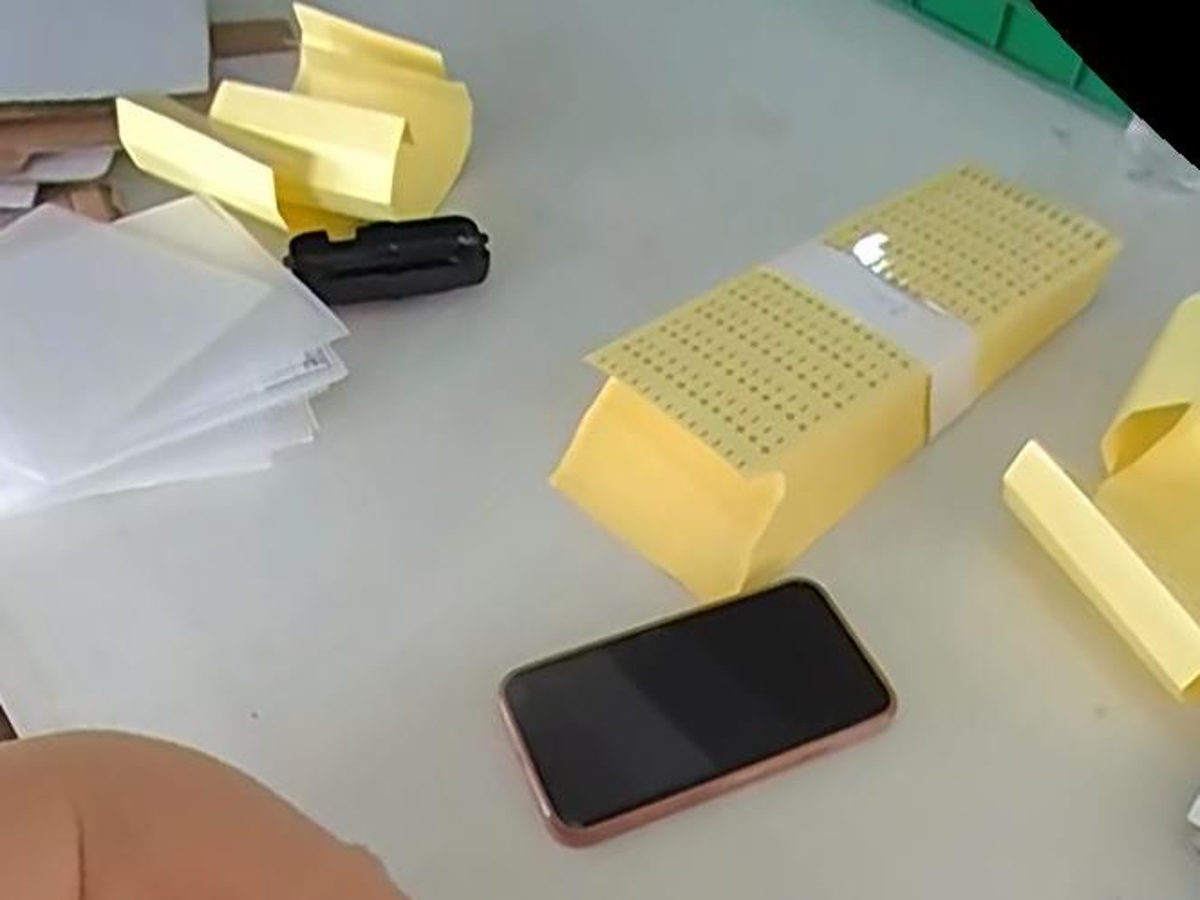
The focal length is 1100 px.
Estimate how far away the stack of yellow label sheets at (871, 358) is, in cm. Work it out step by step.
Edge pixels: (614, 533), (1013, 183)
True span across the view ≈ 28.4 cm
Span in the image = sqrt((1013 - 614)^2 + (533 - 183)^2) = 531 px
Depth = focal length * true span / span in the image = 1100 * 28.4 / 531 = 58.8 cm
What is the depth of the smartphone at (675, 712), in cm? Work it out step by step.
Edge pixels: (523, 767), (856, 635)
True span across the view ≈ 14.7 cm
Span in the image = sqrt((856 - 523)^2 + (767 - 635)^2) = 358 px
Depth = focal length * true span / span in the image = 1100 * 14.7 / 358 = 45.2 cm
